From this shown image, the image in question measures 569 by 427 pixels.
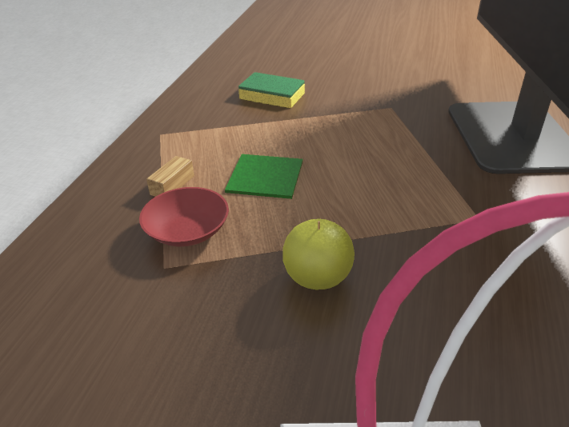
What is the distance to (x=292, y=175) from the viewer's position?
30.63 inches

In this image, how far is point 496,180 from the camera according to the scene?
766mm

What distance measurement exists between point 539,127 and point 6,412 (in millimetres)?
811

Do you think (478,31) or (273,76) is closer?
(273,76)

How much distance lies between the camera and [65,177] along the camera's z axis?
2006 millimetres

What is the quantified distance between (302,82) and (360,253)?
1.481 feet

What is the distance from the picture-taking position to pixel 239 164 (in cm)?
80.6

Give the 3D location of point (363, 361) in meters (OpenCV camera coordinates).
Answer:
(0.036, 0.068, 0.238)

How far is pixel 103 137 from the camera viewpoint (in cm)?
224.5

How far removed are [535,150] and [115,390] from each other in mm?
689

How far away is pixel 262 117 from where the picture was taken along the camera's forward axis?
93.4 cm

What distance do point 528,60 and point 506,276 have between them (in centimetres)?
70.0

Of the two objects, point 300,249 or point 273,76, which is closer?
point 300,249

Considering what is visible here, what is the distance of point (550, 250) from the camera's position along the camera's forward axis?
2.114 feet

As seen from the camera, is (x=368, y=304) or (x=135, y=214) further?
(x=135, y=214)

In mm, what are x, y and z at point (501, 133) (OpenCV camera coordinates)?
(357, -131, 852)

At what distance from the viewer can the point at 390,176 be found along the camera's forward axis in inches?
30.71
